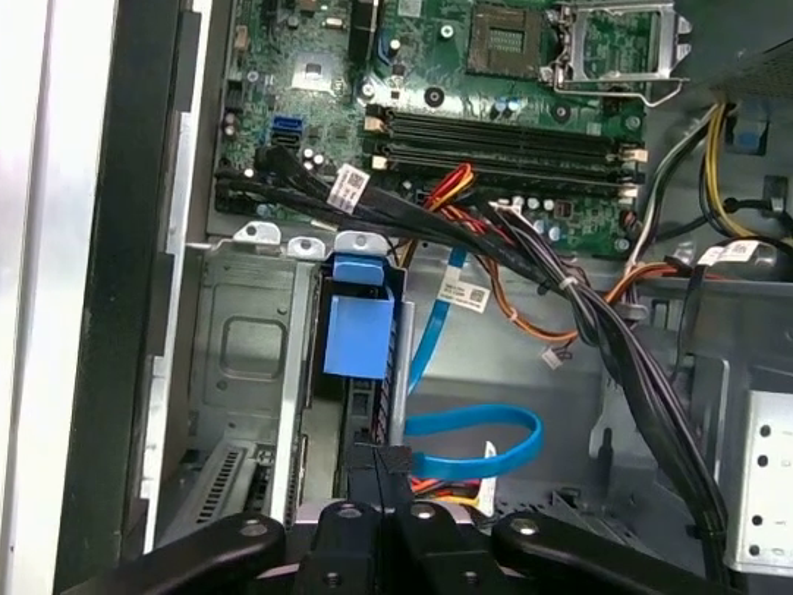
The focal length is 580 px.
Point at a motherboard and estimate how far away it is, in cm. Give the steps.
Position in the image: (405, 44)
Edge pixels: (233, 29), (632, 74)
Apparent size = sqrt((632 - 233)^2 + (74 - 29)^2) = 402 px
Actual size: about 22.7 cm
Depth = focal length * actual size / apparent size = 580 * 22.7 / 402 = 32.8 cm
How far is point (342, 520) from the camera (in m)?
0.112
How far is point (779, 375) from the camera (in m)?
0.222
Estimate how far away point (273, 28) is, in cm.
33.3
